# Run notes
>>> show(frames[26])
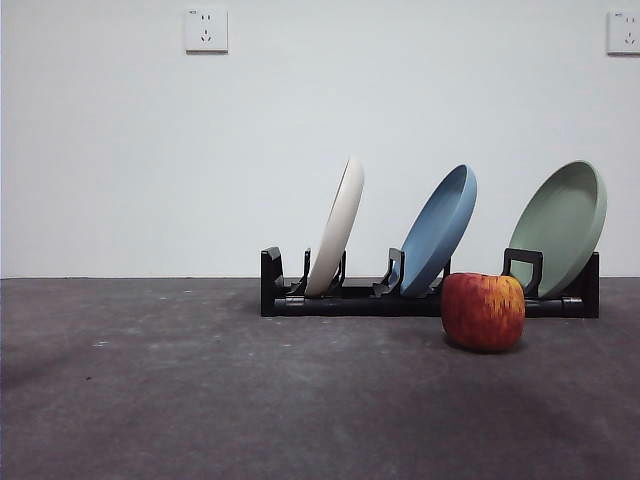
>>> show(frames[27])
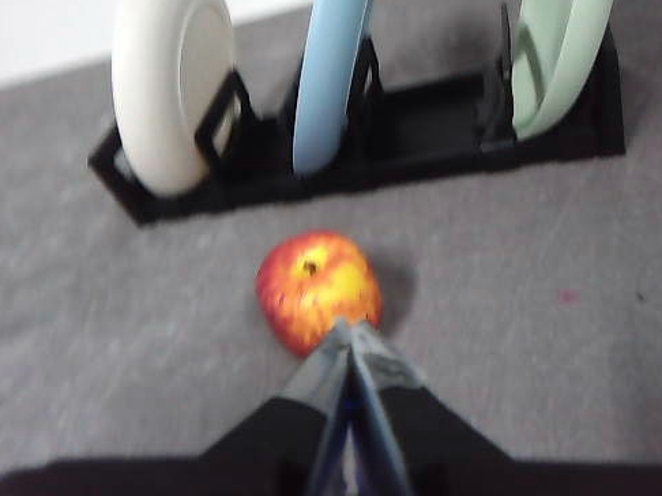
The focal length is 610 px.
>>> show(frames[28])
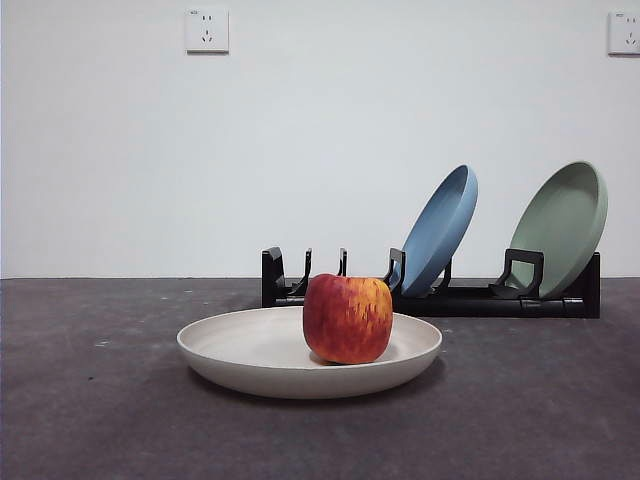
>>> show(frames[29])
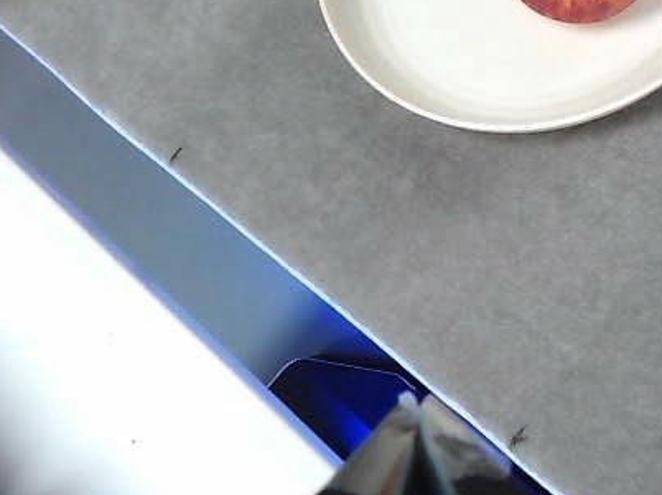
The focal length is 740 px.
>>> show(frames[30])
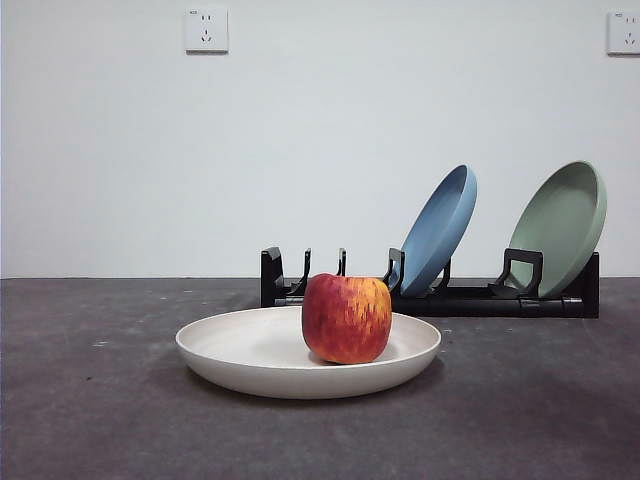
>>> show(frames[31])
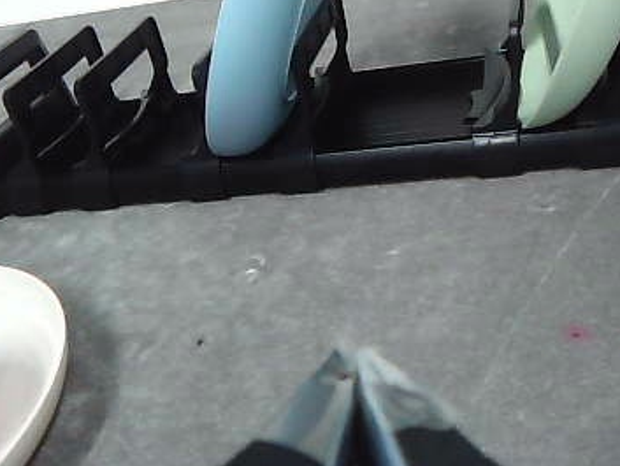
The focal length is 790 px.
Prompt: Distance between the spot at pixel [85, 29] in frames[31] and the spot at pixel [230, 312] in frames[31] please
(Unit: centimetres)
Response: 25.1

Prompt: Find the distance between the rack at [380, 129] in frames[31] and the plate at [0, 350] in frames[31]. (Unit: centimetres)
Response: 23.1

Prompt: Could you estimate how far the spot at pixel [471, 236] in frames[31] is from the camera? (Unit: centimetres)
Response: 36.3

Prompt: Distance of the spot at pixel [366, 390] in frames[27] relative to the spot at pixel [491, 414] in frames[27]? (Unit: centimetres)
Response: 23.6

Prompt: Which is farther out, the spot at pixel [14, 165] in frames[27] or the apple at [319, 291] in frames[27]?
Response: spot at pixel [14, 165] in frames[27]

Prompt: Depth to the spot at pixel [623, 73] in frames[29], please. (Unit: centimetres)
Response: 31.0

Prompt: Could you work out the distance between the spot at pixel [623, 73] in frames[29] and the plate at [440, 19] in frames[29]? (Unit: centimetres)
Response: 9.1

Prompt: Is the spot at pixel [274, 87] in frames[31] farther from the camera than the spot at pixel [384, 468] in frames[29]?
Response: yes

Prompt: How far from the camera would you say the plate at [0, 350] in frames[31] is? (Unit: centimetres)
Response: 37.4

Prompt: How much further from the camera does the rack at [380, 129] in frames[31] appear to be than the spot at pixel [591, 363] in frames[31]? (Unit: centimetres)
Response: 17.6

